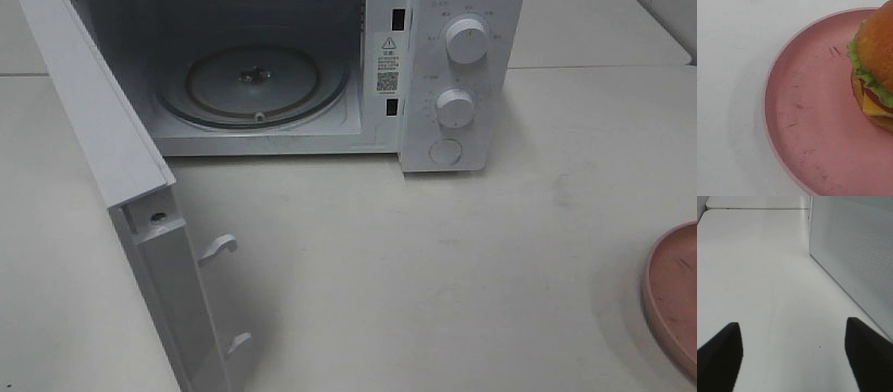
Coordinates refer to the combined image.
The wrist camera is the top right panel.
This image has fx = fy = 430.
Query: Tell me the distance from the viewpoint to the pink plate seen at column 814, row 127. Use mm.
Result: approximately 389 millimetres
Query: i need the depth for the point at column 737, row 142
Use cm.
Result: approximately 39.2 centimetres
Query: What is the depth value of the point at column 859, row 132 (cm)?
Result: approximately 38.4 centimetres
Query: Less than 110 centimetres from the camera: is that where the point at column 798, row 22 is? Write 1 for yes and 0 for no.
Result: 1
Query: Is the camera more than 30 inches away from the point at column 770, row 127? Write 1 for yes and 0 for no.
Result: 0
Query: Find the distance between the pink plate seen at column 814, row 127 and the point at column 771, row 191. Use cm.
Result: approximately 6.5 centimetres
